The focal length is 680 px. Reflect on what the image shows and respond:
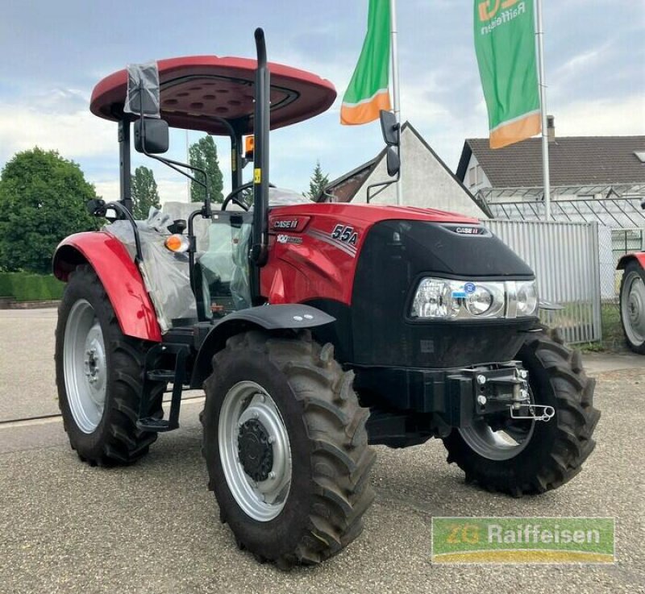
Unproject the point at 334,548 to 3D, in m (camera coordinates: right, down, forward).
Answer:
(0.05, 1.02, 2.77)

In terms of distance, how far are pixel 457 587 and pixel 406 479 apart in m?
1.48

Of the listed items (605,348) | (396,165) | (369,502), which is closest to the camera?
(369,502)

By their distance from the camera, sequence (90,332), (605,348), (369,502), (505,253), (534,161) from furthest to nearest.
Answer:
(534,161) → (605,348) → (90,332) → (505,253) → (369,502)

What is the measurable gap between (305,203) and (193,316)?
1115mm

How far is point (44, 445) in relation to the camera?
520 cm

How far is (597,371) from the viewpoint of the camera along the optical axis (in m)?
8.75

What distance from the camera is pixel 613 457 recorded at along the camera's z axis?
4773mm

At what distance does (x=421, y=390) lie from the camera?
309 centimetres

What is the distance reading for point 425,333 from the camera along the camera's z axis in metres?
3.12

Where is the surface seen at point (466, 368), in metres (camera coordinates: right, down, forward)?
(0.67, 0.33, 3.18)

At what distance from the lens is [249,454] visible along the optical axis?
311 centimetres

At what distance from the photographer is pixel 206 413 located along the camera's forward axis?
3295 mm

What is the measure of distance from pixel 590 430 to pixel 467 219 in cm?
130

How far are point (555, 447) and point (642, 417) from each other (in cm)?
293

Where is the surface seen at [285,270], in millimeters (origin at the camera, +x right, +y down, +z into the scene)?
(-198, -141, 3613)

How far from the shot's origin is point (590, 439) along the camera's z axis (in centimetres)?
366

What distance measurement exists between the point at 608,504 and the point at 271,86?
3133 millimetres

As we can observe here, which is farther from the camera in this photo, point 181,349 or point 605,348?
point 605,348

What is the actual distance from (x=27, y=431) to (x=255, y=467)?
3447mm

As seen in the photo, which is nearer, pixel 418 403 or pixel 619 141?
pixel 418 403

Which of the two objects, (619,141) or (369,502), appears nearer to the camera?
(369,502)

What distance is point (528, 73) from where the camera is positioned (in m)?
10.9
